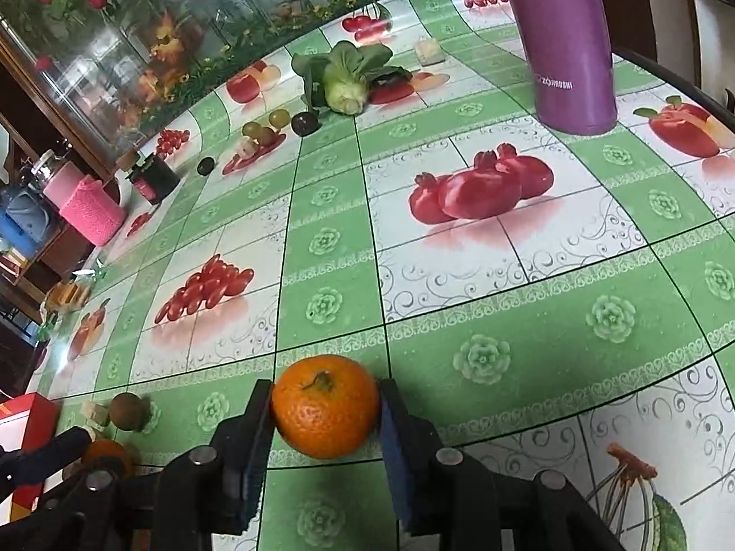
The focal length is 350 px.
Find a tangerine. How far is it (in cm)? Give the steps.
Position in the image: (325, 405)
Edges: (274, 417), (379, 396)
Apparent size = sqrt((379 - 274)^2 + (417 - 396)^2) = 107 px
True size ≈ 3.3 cm
Depth = focal length * true size / apparent size = 350 * 3.3 / 107 = 10.8 cm
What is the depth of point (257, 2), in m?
0.871
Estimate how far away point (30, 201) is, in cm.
115.5
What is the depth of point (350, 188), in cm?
23.2
